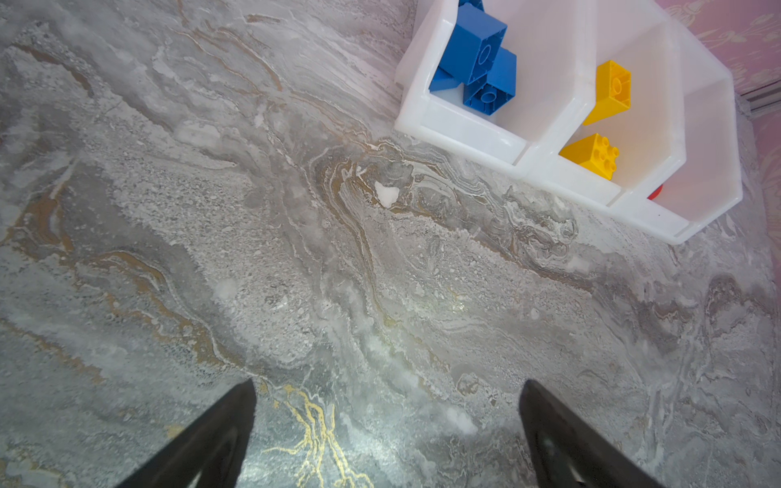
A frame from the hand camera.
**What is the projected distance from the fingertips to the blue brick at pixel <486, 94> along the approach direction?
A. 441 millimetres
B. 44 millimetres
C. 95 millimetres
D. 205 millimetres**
D

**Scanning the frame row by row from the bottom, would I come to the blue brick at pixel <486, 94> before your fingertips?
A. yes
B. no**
B

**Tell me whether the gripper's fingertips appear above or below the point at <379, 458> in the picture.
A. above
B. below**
A

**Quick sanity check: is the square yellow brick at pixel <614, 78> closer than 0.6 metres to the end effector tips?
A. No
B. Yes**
B

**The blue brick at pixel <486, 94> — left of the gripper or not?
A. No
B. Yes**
A

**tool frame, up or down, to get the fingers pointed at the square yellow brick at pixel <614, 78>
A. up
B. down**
A

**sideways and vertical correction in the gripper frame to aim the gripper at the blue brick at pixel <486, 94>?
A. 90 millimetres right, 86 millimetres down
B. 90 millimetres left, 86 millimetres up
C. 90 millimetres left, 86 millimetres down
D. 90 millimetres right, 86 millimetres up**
D

